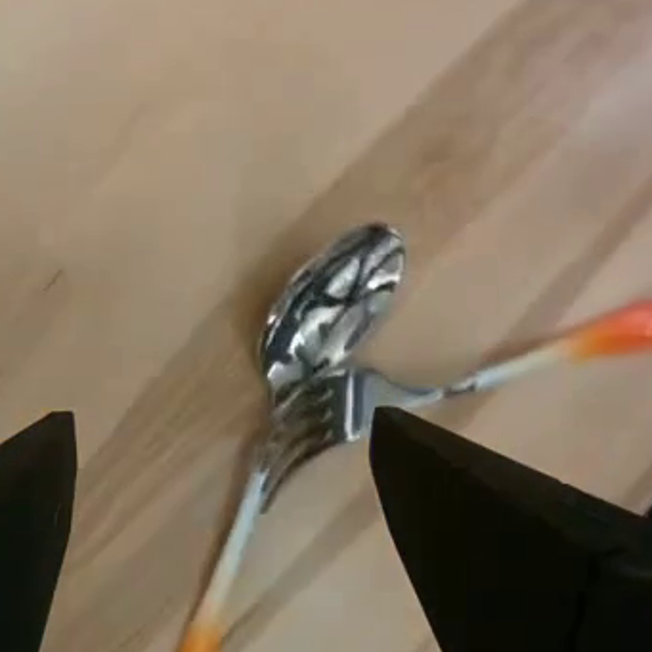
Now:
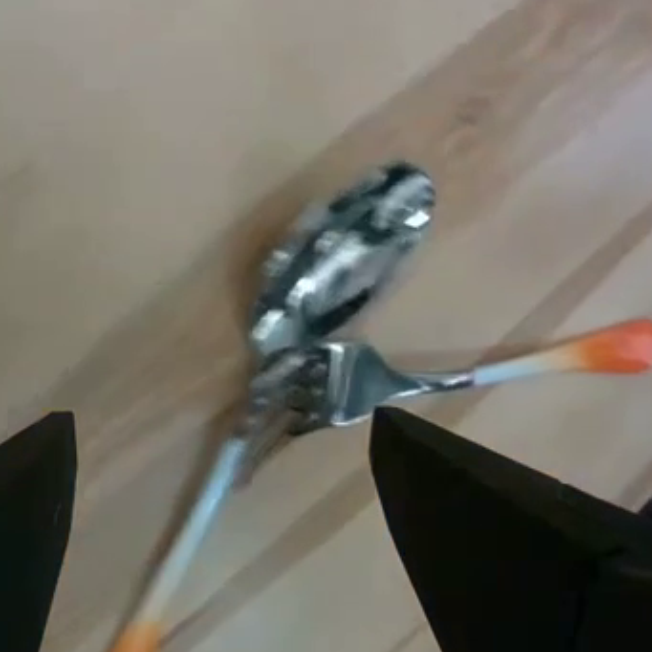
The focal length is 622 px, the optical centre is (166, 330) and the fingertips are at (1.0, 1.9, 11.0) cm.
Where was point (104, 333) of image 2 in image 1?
[139, 391]
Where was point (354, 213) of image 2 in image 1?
[319, 281]
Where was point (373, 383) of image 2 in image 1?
[379, 398]
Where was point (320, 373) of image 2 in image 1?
[328, 398]
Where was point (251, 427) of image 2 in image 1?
[275, 451]
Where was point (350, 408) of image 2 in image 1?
[358, 422]
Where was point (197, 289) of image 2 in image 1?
[211, 343]
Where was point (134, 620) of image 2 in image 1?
[195, 624]
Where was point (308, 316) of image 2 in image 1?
[307, 361]
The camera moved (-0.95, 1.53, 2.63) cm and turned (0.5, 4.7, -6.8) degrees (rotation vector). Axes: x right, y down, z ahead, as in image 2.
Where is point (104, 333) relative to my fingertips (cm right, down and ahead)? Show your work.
Match in image 1: (139, 391)
Lens distortion: small
Without the rotation = (139, 391) rotated by (-0.5, -4.7, 6.8) degrees = (80, 390)
Shift in y = 390 - 333 = 57 px
Pixels from centre = 390 - 330 = 60 px
Depth = (focal length * move down - pixels from centre * move ahead) / shift = (622 * 1.53 - 60 * 2.63) / 57 = (951.66 - 157.8) / 57 = 793.86 / 57 = 13.9 cm
Right of the camera = (x - centre x) * depth / focal length = (104 - 166) * 13.9 / 622 = -1.4 cm
Down from the camera = (y - centre y) * depth / focal length = (333 - 330) * 13.9 / 622 = 0.1 cm
Offset = (right, down, depth) - fingertips = (-1.4, 0.1, 13.9) - (1.0, 1.9, 11.0) = (-2.4, -1.8, 2.9) cm
Between the fingers? no
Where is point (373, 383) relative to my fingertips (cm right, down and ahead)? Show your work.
Match in image 1: (379, 398)
Lens distortion: small
Without the rotation = (379, 398) rotated by (-0.5, -4.7, 6.8) degrees = (314, 423)
Shift in x = 314 - 373 = -59 px
Pixels from centre = 314 - 166 = 148 px
Depth = (focal length * move right - pixels from centre * move ahead) / shift = (622 * (-0.95) - 148 * 2.63) / (-59) = (-590.9 - 389.24) / (-59) = -980.14 / (-59) = 16.6 cm
Right of the camera = (x - centre x) * depth / focal length = (373 - 166) * 16.6 / 622 = 5.5 cm
Down from the camera = (y - centre y) * depth / focal length = (383 - 330) * 16.6 / 622 = 1.4 cm
Offset = (right, down, depth) - fingertips = (5.5, 1.4, 16.6) - (1.0, 1.9, 11.0) = (4.5, -0.5, 5.6) cm
Between the fingers? no
